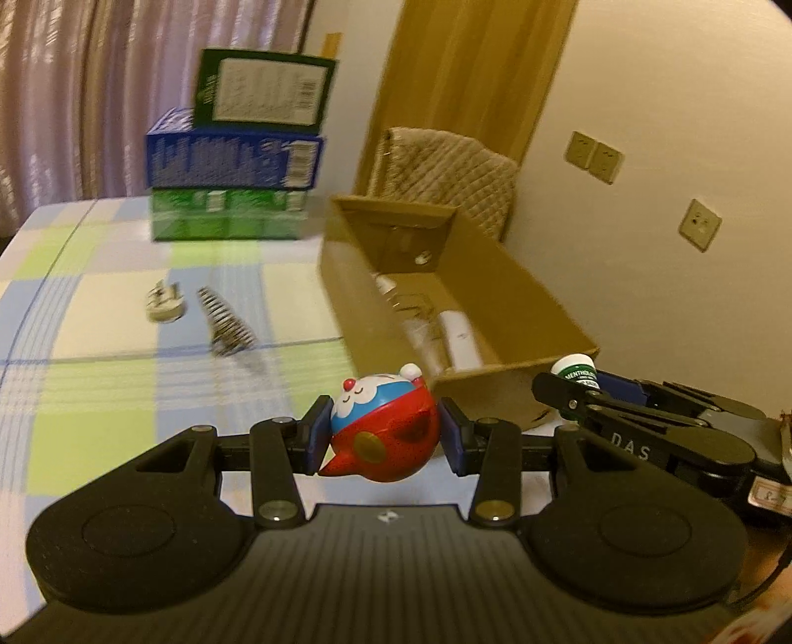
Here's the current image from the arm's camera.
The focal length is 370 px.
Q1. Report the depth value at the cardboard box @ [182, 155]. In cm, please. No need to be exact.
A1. Roughly 45 centimetres from the viewpoint.

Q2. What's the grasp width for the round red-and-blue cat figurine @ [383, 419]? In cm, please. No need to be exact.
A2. Looks like 4 centimetres.

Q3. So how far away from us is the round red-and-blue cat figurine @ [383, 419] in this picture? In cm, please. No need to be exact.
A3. Maybe 12 centimetres.

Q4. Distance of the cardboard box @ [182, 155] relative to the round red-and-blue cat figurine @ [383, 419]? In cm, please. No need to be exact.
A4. 52 centimetres

